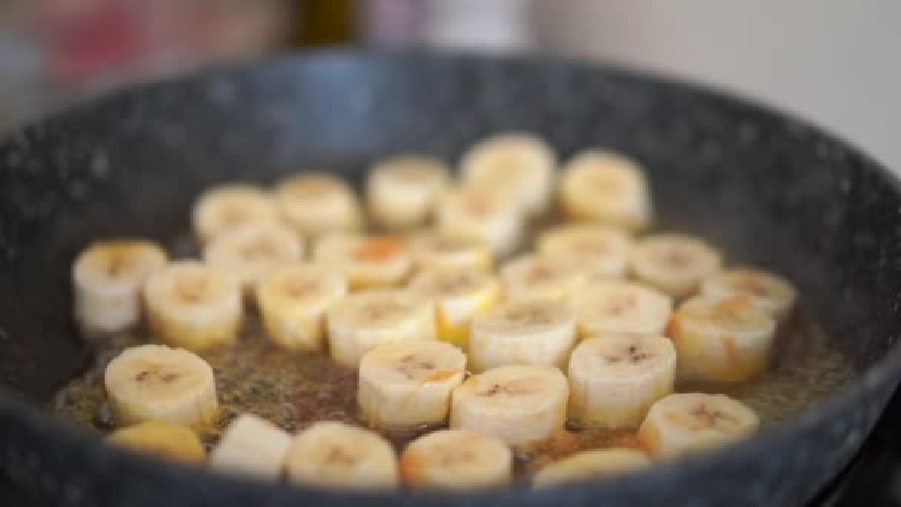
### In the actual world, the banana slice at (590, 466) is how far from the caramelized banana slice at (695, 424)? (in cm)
3.7 cm

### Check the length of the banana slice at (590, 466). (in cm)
3.0 cm

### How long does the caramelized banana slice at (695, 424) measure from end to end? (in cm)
3.1 cm

